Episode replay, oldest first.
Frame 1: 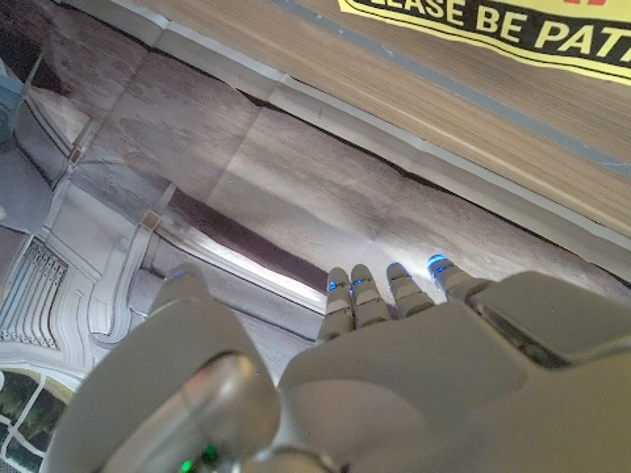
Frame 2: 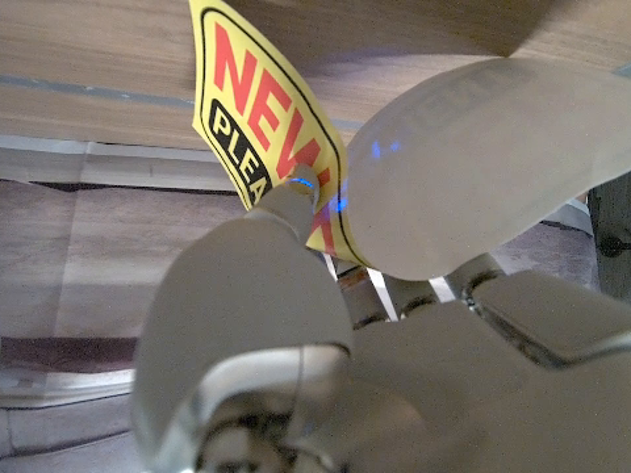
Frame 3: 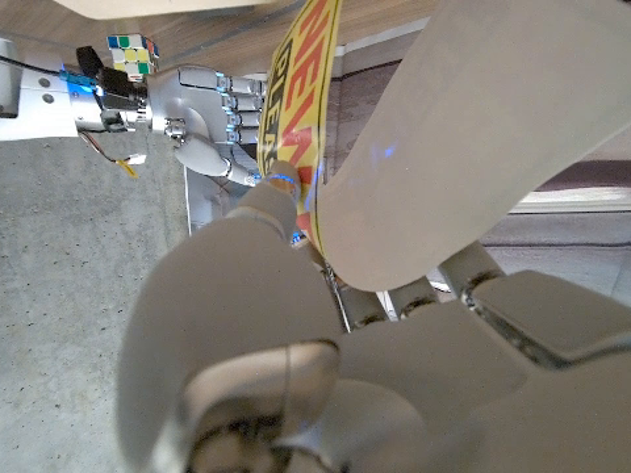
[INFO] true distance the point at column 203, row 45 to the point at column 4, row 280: 61 cm
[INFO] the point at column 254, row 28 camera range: 48 cm
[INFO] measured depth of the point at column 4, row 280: 62 cm
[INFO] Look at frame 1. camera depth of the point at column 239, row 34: 41 cm
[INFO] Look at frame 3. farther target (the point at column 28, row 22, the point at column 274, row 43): The point at column 274, row 43
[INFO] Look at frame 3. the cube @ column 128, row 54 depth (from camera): 48 cm
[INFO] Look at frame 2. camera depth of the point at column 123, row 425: 34 cm
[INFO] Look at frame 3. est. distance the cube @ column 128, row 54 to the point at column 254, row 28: 20 cm
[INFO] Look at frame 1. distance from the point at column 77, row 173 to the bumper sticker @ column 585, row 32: 62 cm
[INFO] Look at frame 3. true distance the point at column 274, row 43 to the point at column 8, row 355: 82 cm
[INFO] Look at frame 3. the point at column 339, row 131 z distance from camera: 59 cm
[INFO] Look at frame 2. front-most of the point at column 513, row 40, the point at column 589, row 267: The point at column 513, row 40
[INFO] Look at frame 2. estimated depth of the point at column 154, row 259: 35 cm
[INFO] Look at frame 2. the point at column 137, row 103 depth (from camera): 25 cm
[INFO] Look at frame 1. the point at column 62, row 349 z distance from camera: 51 cm
